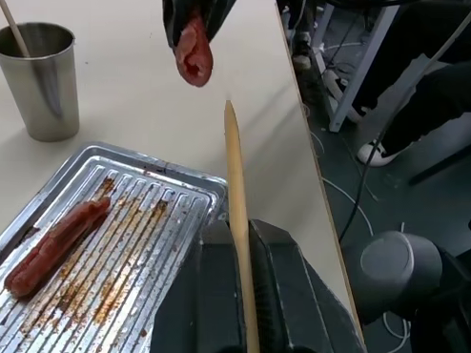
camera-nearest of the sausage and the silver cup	the sausage
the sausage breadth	1.7 centimeters
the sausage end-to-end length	2.7 centimeters
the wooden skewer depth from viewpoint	9.7 centimeters
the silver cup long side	9.6 centimeters
